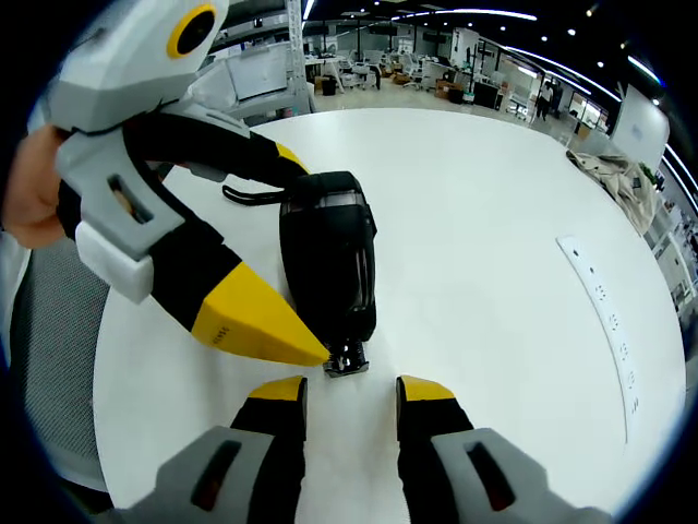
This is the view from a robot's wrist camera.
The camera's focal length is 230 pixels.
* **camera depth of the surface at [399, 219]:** 21.4 cm
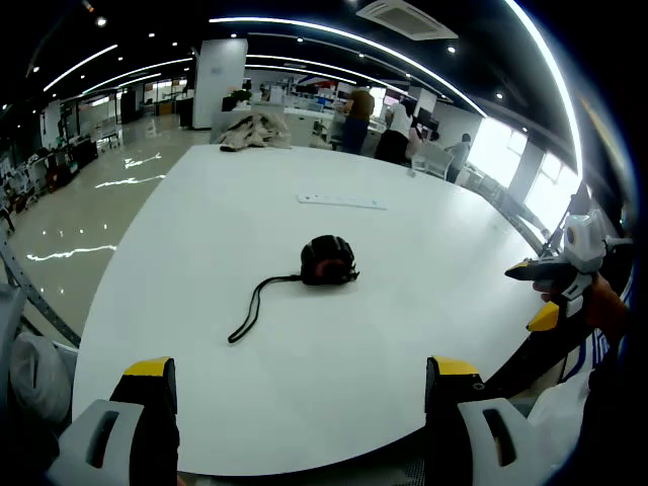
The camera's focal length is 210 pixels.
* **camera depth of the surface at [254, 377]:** 24.2 cm
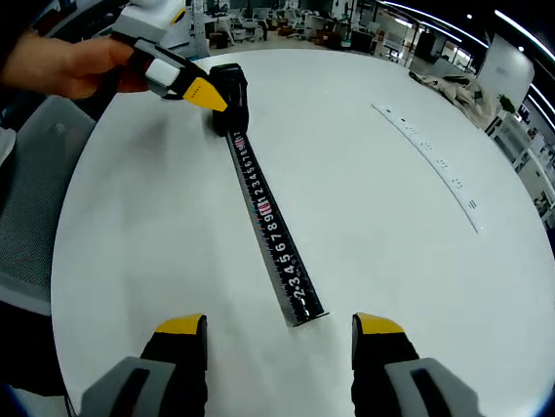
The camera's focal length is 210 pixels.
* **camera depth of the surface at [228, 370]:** 11.8 cm
